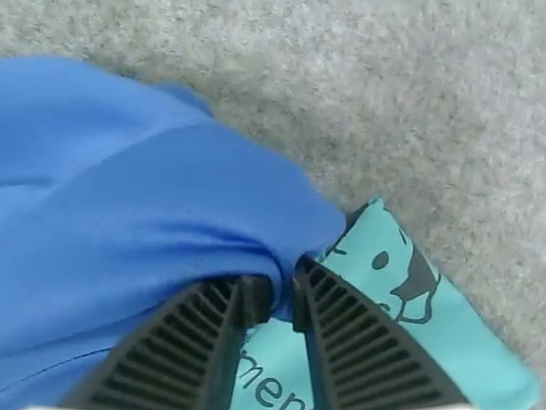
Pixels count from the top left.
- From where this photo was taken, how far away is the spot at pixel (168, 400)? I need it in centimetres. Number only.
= 8.6
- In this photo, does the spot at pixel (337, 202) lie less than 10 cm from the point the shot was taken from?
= No
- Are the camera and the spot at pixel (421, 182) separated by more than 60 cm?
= No
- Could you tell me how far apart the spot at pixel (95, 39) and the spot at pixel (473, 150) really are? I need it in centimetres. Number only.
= 21.1
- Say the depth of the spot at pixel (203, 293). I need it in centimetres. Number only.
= 11.9
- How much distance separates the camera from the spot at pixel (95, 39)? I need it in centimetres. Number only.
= 23.4
